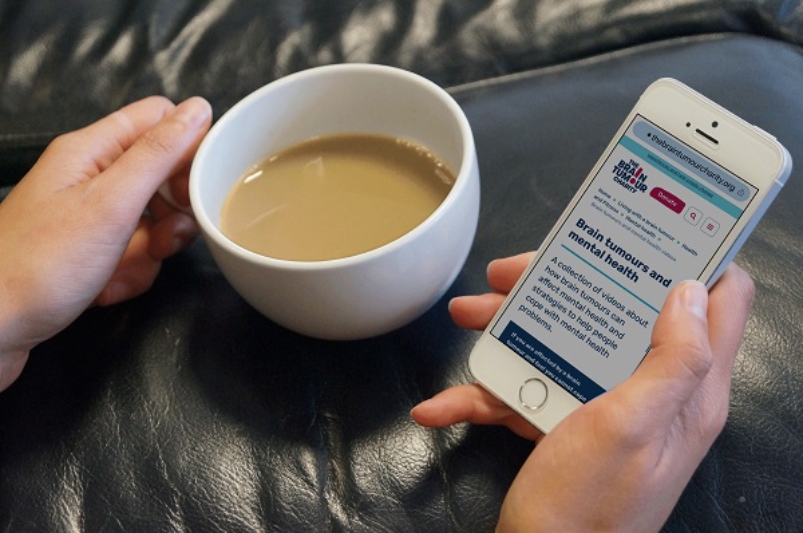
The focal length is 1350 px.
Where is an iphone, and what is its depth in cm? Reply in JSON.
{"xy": [629, 251], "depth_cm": 41.6}
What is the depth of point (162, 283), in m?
0.475
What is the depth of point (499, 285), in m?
0.450
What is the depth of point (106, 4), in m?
0.555
